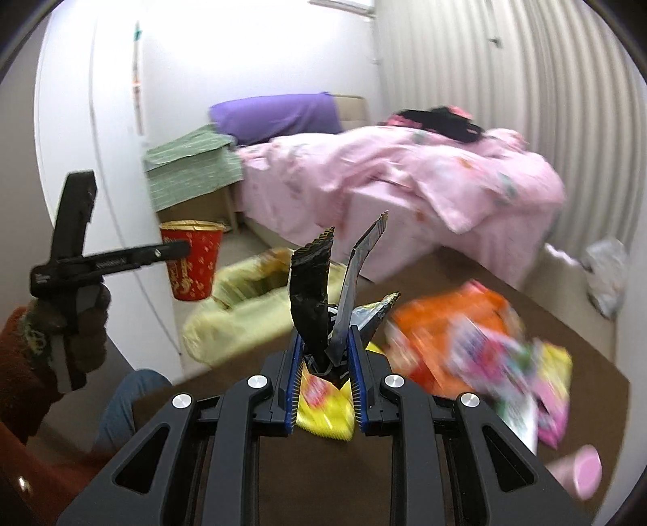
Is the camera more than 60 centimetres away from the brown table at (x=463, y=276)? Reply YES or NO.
NO
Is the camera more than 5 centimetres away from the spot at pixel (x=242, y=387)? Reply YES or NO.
YES
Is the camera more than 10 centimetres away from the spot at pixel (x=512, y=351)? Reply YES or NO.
YES
